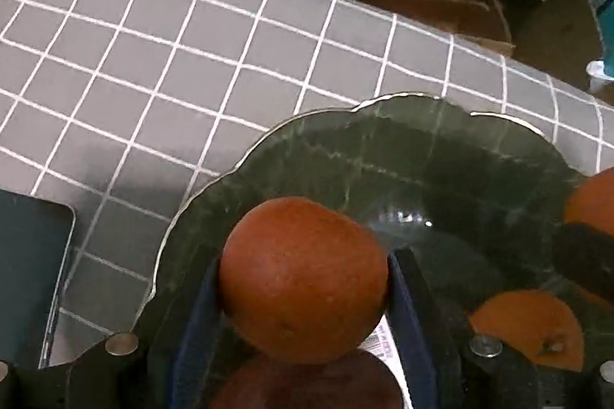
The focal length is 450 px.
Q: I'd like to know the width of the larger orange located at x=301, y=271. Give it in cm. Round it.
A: 4
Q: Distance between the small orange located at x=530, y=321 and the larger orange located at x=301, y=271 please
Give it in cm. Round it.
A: 12
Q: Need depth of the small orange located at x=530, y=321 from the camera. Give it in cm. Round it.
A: 16
